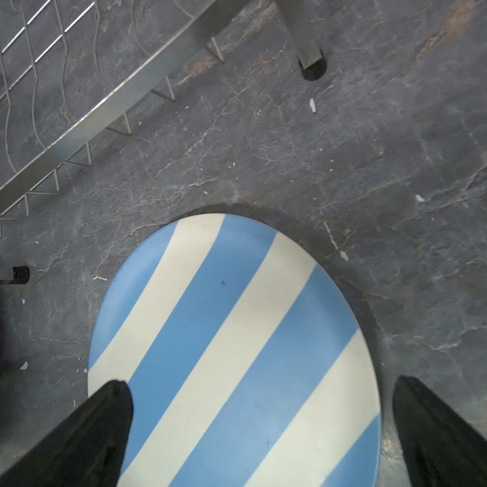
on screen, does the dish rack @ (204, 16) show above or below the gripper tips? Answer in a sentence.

The dish rack @ (204, 16) appears above the gripper tips in the shot.

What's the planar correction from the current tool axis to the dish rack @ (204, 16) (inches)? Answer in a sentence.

Aligning the claw with the dish rack @ (204, 16) in the gripper frame takes 0.8 inches to the left and 4.1 inches up.

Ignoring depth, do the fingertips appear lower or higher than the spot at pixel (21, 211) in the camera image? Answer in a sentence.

The fingertips are lower in the camera image.

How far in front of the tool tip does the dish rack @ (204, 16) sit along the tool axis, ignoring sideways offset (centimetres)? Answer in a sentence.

Counting only the direction the gripper points, the dish rack @ (204, 16) is ahead of the jaw tips by 8.2 centimetres.

